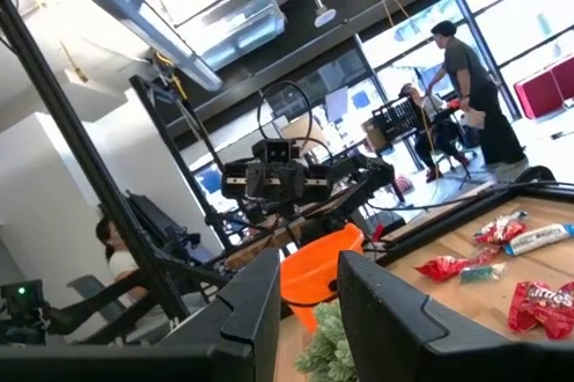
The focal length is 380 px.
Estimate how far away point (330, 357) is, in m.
0.33
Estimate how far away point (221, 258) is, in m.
2.06
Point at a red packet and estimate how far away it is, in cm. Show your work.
Position in the image: (543, 307)
Endpoints: (546, 285), (546, 333)
Span in pixels = 333 − 285 = 48 px
Real span ≈ 5.0 cm
Distance from the camera = focal length × real span ÷ span in pixels = 380 × 5.0 ÷ 48 = 39.6 cm
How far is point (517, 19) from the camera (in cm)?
433.3
